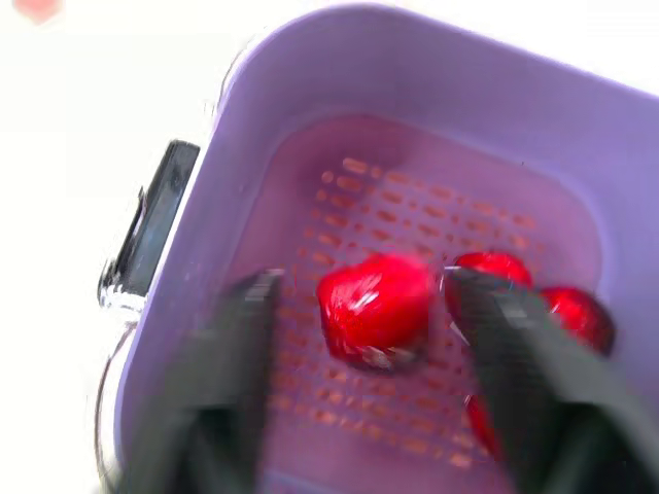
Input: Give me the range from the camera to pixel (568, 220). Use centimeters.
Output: 15.5 cm
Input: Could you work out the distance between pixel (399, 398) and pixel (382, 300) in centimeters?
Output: 6.1 cm
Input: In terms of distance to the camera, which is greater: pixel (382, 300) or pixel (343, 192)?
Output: pixel (343, 192)
